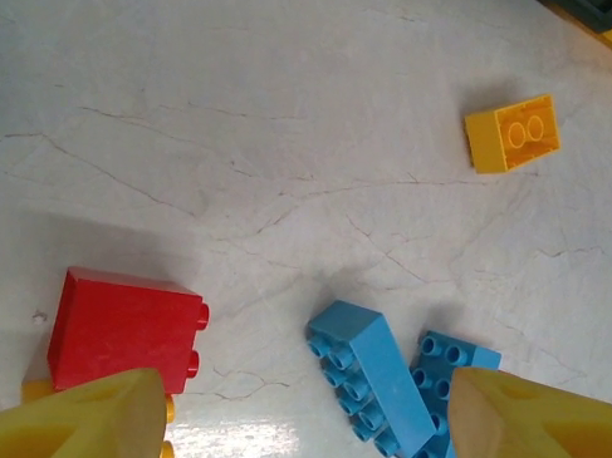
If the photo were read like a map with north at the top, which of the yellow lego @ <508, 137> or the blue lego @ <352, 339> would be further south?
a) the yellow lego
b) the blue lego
b

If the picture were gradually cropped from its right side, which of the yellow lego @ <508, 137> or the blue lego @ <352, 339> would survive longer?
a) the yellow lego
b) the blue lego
b

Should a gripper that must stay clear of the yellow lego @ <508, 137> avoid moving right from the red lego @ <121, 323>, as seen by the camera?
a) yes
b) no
a

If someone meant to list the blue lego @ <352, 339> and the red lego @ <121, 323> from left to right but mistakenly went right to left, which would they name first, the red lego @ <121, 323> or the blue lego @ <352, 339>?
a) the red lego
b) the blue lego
b

